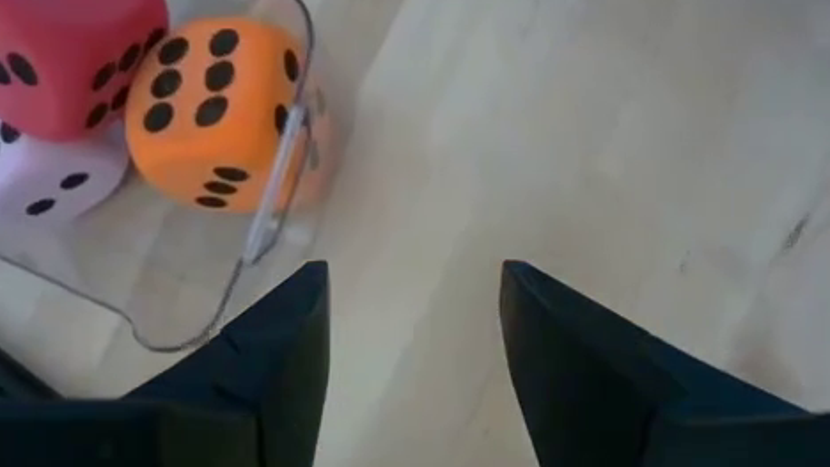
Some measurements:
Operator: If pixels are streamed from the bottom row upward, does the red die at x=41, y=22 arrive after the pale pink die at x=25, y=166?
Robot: yes
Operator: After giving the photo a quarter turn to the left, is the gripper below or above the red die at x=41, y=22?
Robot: above
